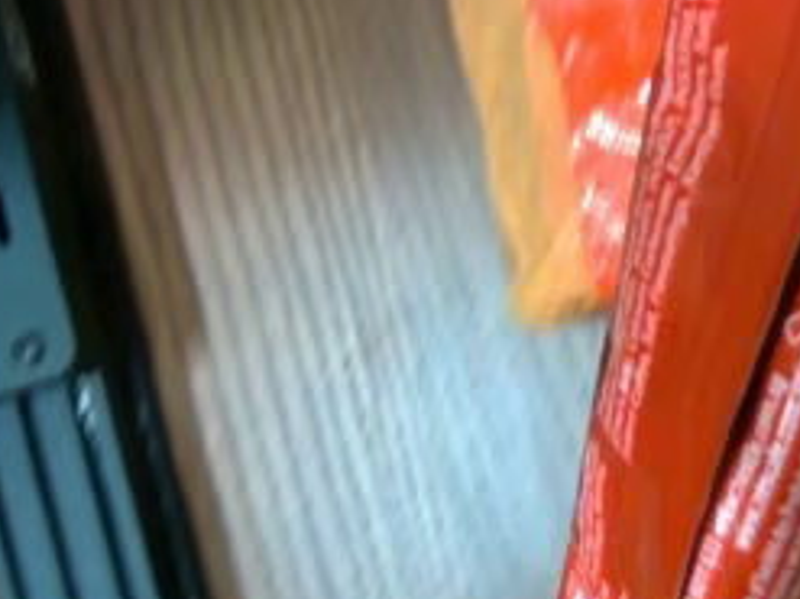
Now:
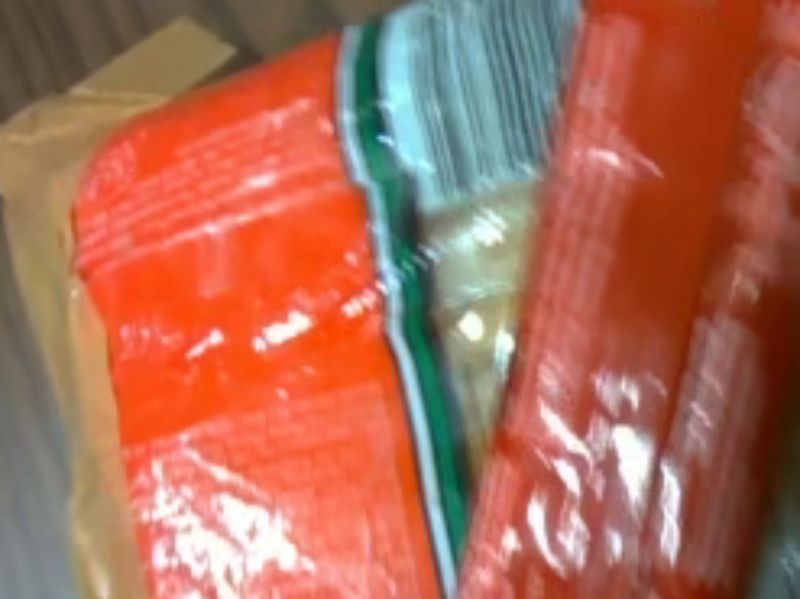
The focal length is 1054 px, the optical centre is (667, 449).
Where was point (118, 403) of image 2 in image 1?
[562, 89]
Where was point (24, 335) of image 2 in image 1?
[445, 70]
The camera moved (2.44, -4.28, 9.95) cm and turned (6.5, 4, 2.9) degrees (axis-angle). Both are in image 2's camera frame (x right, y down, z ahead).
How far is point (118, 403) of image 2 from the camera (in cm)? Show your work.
Match in image 1: (562, 89)
Lens distortion: small
Without the rotation = (562, 89) rotated by (-6.5, -4, -2.9) degrees = (477, 223)
Shift in x = 477 - 118 = 359 px
Pixels from centre = 477 - 667 = -190 px
Depth = (focal length * move right - pixels from centre * move ahead) / shift = (1054 * 2.44 - (-190) * 9.95) / 359 = (2571.76 - (-1890.5)) / 359 = 4462.26 / 359 = 12.4 cm
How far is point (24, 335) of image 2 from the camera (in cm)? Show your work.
Match in image 1: (445, 70)
Lens distortion: small
Without the rotation = (445, 70) rotated by (-6.5, -4, -2.9) degrees = (360, 208)
Shift in x = 360 - 24 = 336 px
Pixels from centre = 360 - 667 = -307 px
Depth = (focal length * move right - pixels from centre * move ahead) / shift = (1054 * 2.44 - (-307) * 9.95) / 336 = (2571.76 - (-3054.65)) / 336 = 5626.41 / 336 = 16.7 cm
